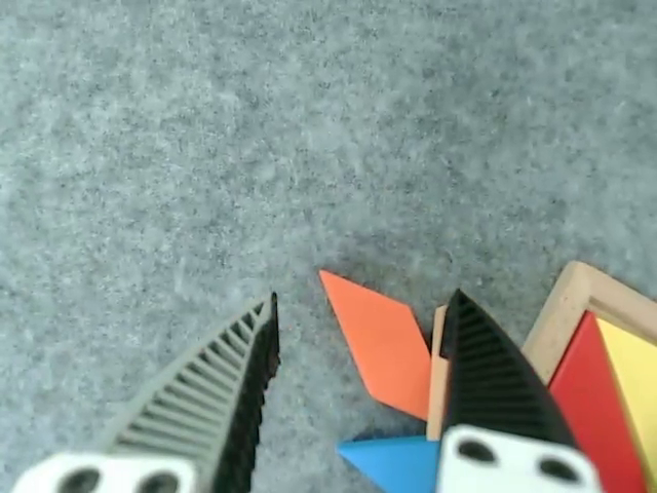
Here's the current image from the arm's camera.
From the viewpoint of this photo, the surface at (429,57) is 7 inches away.
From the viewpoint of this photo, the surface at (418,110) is 7 inches away.
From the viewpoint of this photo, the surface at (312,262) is 7 inches away.
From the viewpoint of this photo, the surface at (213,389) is 4 inches away.
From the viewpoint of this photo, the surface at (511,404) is 3 inches away.
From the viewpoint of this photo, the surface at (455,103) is 7 inches away.
